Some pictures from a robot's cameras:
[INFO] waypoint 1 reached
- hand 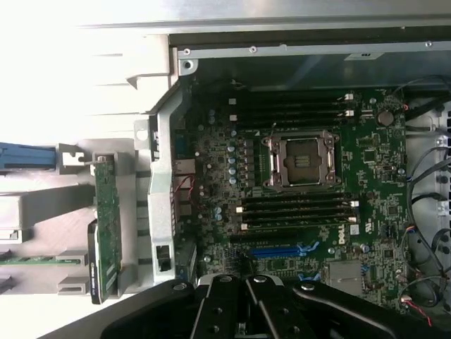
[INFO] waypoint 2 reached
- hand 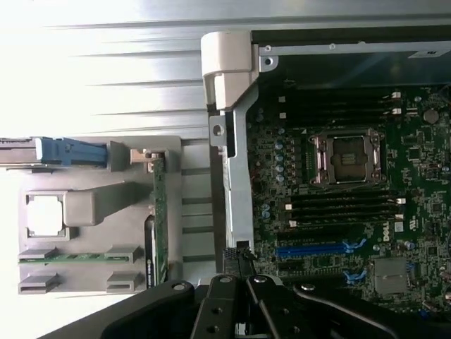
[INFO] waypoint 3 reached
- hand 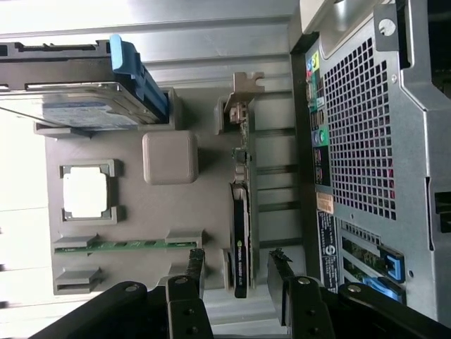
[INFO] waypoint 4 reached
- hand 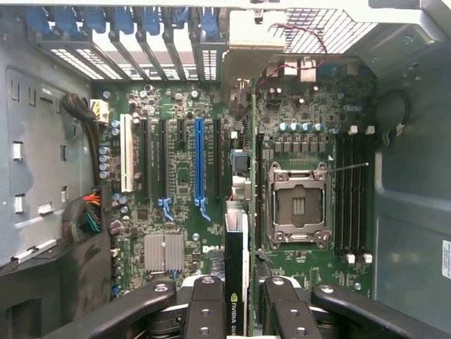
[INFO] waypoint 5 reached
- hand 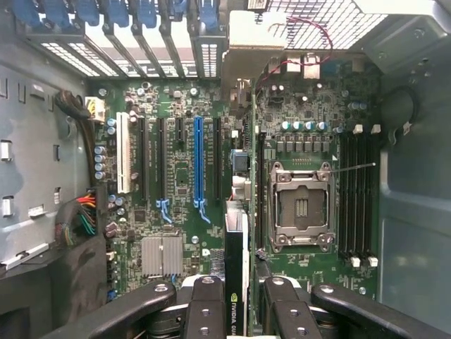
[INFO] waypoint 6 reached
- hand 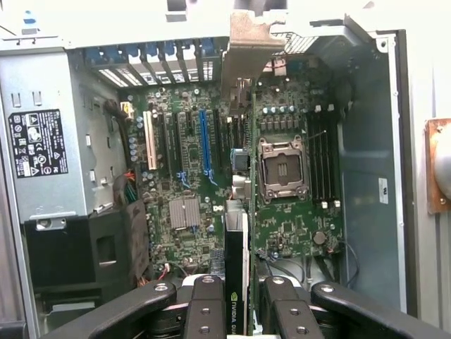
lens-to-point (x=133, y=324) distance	8.6 cm
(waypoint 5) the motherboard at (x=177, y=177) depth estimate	31.1 cm
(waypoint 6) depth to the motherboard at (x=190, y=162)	42.6 cm
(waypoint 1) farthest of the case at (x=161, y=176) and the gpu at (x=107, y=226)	the gpu
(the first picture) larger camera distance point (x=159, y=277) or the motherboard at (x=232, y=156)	the motherboard at (x=232, y=156)
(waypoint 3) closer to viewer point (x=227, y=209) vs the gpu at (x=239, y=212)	the gpu at (x=239, y=212)
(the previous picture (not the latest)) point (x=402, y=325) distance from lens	7.8 cm
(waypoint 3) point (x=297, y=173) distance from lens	29.7 cm
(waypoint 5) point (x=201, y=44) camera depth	21.3 cm
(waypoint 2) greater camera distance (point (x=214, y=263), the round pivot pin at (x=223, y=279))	point (x=214, y=263)
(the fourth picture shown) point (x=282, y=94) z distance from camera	32.0 cm
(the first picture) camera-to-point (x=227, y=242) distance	36.2 cm
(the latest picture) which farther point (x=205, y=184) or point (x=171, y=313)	point (x=205, y=184)
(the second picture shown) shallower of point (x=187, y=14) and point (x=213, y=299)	point (x=213, y=299)
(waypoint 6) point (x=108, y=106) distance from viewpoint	35.4 cm
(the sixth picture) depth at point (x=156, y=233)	43.0 cm
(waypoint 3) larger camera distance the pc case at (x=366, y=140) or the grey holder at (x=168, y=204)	the grey holder
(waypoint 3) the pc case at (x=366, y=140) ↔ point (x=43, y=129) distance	26.6 cm
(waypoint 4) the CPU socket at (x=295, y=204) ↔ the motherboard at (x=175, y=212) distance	14.0 cm
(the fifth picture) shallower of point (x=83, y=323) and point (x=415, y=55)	point (x=83, y=323)
